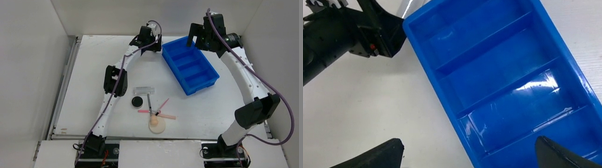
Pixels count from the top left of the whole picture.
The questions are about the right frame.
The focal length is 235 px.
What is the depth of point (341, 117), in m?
0.49
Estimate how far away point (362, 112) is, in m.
0.48
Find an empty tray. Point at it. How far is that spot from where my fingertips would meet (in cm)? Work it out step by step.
Where the fingertips would meet: at (468, 141), depth ≈ 14.9 cm
Empty tray: at (493, 68), depth ≈ 42.0 cm
Forward = object depth - fingertip depth = 42.0 - 14.9 = 27.1 cm
Right of the fingertips ≈ 3.5 cm
Down from the fingertips ≈ -9.6 cm
Straight-line distance = √(forward² + right² + down²) = √(27.1² + 3.5² + (-9.6)²) = 29.0 cm
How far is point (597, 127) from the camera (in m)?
0.35
